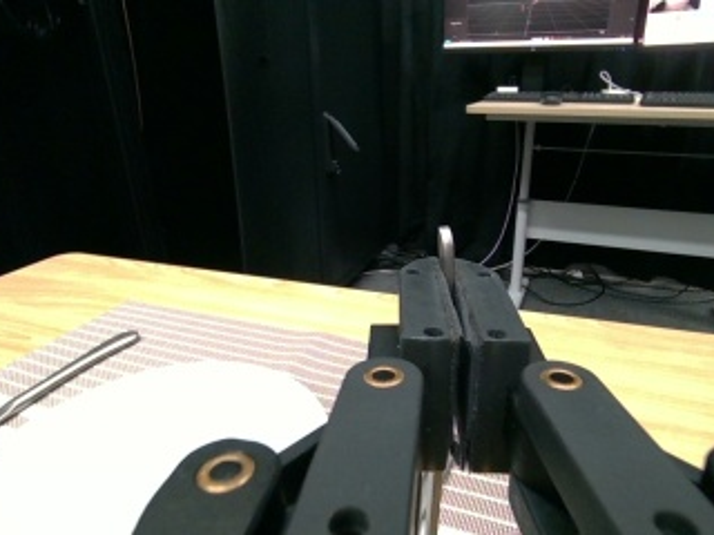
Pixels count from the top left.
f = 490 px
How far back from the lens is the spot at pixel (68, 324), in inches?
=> 19.1 in
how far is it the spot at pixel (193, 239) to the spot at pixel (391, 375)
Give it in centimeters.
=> 162.5 cm
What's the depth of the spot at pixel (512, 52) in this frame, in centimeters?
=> 156.3 cm
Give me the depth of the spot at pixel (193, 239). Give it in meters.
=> 1.605 m
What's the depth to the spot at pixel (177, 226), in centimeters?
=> 159.2 cm
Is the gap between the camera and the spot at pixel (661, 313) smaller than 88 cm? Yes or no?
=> No
